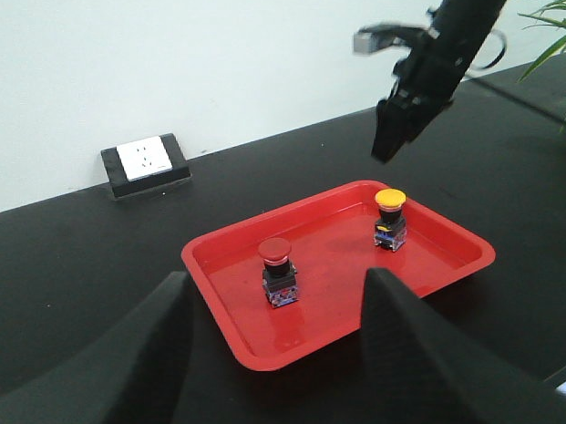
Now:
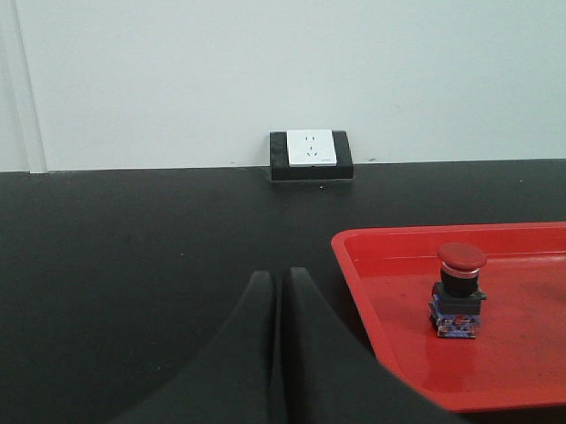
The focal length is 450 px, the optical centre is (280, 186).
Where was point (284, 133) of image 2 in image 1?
[115, 149]
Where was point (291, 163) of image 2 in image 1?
[129, 178]
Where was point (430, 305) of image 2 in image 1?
[263, 286]
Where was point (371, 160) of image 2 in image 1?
[203, 152]
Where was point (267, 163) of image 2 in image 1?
[106, 180]
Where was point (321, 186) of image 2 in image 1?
[163, 192]
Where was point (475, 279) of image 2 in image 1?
[287, 262]
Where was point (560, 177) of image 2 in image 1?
[350, 133]
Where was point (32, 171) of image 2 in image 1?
out of view
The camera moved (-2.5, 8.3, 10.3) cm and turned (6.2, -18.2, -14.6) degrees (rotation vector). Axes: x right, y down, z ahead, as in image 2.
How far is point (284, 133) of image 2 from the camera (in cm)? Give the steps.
In image 1: (115, 149)
Lens distortion: small
With the camera's turn undone = (115, 149) rotated by (-6.2, 18.2, 14.6) degrees = (271, 178)
Disparity in y = 178 − 133 = 45 px
Pixels from centre = 178 − 186 = -8 px
Depth = (focal length × move down − pixels from centre × move ahead) / disparity = (450 × 8.3 − (-8) × 10.3) / 45 = (3735 − (-82.4)) / 45 = 3817.4 / 45 = 84.8 cm
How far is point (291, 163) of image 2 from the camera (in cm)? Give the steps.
In image 1: (129, 178)
Lens distortion: small
With the camera's turn undone = (129, 178) rotated by (-6.2, 18.2, 14.6) degrees = (276, 208)
Disparity in y = 208 − 163 = 45 px
Pixels from centre = 208 − 186 = 22 px
Depth = (focal length × move down − pixels from centre × move ahead) / disparity = (450 × 8.3 − 22 × 10.3) / 45 = (3735 − 226.6) / 45 = 3508.4 / 45 = 78.0 cm
